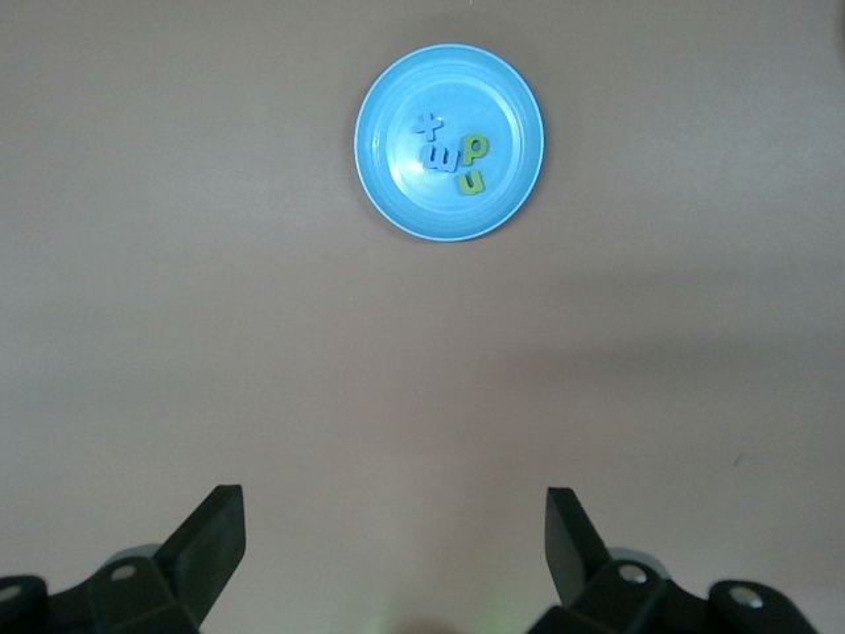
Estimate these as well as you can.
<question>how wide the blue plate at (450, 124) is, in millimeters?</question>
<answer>About 197 millimeters.</answer>
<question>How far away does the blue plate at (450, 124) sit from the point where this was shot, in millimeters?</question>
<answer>About 549 millimeters.</answer>
